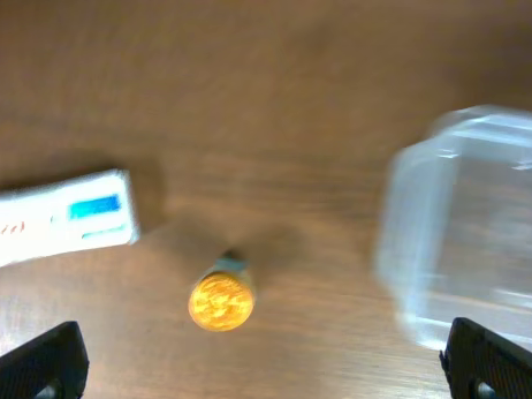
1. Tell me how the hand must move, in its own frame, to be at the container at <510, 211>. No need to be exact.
Right: 195 mm, down: 62 mm and forward: 198 mm
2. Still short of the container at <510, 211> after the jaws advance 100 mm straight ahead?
Yes
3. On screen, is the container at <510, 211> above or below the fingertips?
Above
